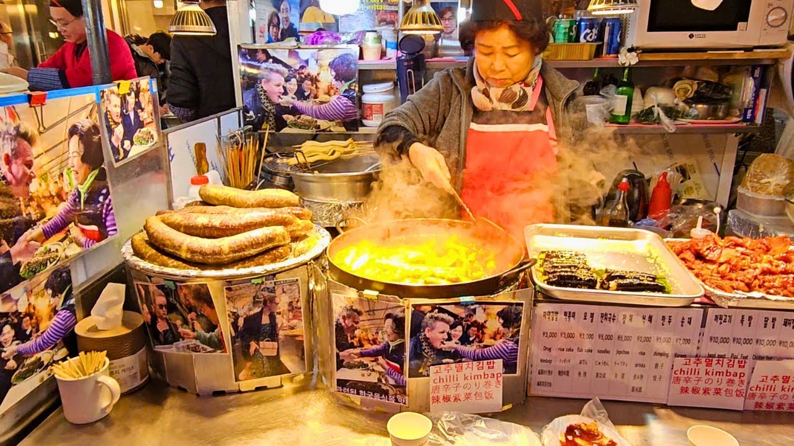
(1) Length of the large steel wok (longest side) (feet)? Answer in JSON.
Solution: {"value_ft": 1.6}
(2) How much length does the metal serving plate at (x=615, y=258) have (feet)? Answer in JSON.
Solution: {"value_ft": 1.5}
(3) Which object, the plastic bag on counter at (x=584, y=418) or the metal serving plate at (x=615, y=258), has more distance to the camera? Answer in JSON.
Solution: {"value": "metal serving plate"}
